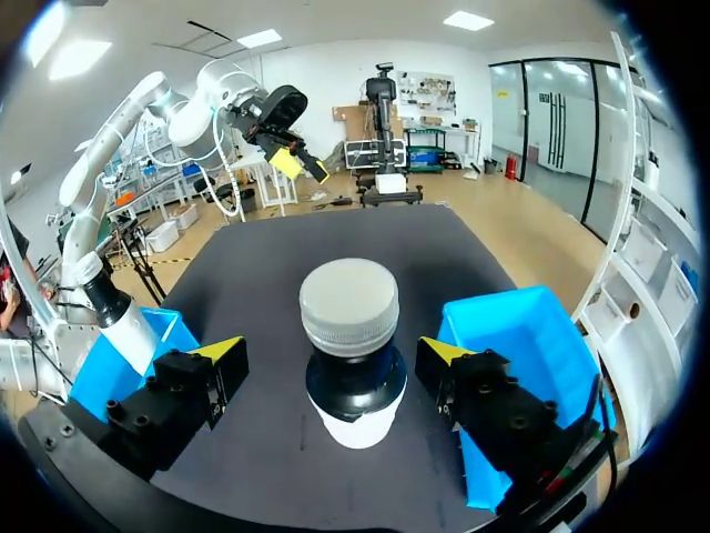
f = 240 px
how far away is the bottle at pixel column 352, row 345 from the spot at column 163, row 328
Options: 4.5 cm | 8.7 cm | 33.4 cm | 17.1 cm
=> 33.4 cm
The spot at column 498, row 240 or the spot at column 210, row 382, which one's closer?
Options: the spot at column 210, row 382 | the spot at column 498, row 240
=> the spot at column 210, row 382
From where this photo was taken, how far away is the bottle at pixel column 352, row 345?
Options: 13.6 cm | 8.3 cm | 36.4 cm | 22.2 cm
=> 8.3 cm
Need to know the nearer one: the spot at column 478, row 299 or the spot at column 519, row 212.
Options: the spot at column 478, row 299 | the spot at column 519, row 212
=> the spot at column 478, row 299
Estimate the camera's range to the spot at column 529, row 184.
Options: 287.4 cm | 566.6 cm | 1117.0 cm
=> 287.4 cm
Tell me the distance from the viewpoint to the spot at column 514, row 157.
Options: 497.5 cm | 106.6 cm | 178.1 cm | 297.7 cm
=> 297.7 cm
